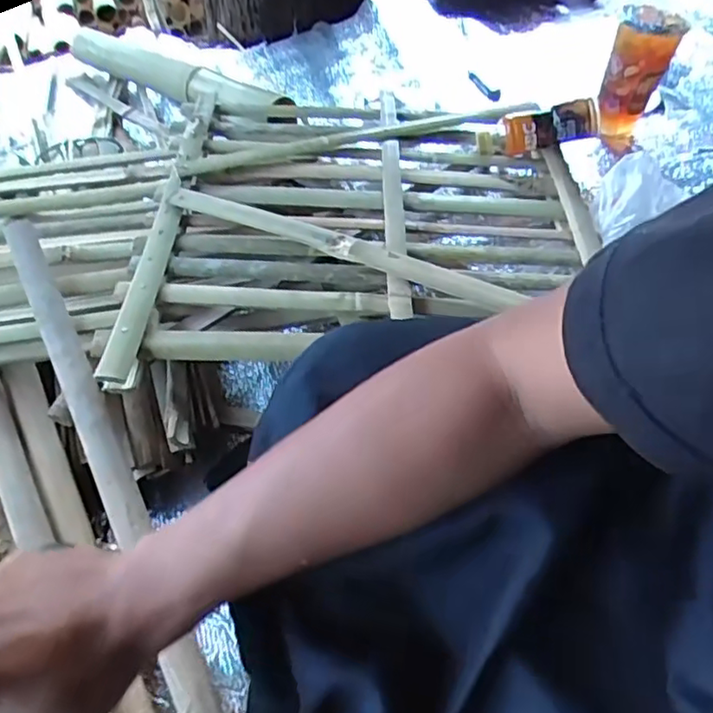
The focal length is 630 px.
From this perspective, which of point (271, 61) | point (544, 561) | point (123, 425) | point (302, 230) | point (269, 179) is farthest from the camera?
point (271, 61)

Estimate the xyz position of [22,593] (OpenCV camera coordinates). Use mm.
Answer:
(-167, 118, 315)

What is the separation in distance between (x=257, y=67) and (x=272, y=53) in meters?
0.04

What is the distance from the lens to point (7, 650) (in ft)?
0.97

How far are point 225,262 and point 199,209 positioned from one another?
3.32 inches

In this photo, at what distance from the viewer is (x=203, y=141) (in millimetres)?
764

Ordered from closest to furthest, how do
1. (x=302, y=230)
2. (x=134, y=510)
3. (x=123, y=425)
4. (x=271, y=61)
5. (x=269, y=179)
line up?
(x=134, y=510)
(x=123, y=425)
(x=302, y=230)
(x=269, y=179)
(x=271, y=61)

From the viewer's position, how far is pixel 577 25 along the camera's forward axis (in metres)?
1.10

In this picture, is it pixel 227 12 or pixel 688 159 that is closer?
pixel 688 159

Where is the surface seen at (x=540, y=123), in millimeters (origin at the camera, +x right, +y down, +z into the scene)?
(226, -287, 775)

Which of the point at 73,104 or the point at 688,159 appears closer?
the point at 688,159

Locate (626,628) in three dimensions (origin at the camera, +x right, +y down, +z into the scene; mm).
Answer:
(131, 132, 305)

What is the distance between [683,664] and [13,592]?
1.087 feet

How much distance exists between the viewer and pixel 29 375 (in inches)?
23.45

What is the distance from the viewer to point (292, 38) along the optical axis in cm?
105.6

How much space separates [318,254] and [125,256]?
0.654ft

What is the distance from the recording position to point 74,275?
62.1cm

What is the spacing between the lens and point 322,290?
2.075ft

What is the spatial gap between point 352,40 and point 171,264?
62.0 cm

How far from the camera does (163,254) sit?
0.63 metres

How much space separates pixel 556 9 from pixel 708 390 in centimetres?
104.1

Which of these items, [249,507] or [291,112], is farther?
[291,112]

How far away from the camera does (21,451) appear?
1.797 ft
